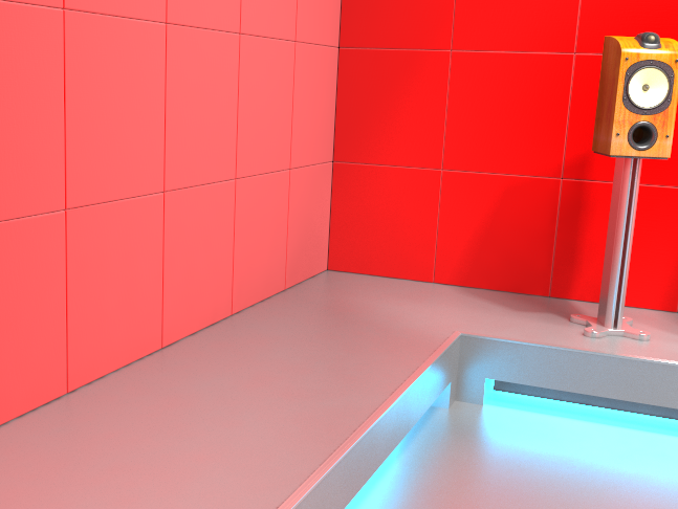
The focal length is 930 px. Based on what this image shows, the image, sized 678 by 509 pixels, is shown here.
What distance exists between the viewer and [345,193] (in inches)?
166

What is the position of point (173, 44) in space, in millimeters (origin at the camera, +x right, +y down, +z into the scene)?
(-498, -631, 2786)

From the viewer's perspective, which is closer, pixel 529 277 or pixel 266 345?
pixel 266 345

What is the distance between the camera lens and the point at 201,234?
10.1 feet

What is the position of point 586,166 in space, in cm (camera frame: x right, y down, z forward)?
(100, -36, 385)

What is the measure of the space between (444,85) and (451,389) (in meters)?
1.40

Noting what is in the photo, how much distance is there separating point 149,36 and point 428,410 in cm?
156

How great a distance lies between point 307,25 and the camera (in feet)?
12.4

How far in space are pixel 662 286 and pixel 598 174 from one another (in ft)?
1.70

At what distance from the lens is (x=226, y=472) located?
202 centimetres

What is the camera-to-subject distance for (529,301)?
3.89 metres

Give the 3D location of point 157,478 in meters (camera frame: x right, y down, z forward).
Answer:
(-0.39, 0.48, 1.97)

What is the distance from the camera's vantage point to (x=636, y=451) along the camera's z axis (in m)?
2.98

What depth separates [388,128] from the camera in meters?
4.11

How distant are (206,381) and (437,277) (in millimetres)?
1733

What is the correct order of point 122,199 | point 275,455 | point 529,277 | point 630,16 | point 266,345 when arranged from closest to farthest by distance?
point 275,455
point 122,199
point 266,345
point 630,16
point 529,277

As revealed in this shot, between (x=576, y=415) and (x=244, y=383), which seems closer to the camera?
(x=244, y=383)

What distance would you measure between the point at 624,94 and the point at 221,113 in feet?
4.45

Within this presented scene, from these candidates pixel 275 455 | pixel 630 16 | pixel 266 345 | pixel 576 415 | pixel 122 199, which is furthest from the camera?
pixel 630 16

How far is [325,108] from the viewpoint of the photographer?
4.06 metres

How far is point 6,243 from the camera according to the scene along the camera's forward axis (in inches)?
84.9

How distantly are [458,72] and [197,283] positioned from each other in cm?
156

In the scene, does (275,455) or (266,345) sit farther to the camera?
(266,345)
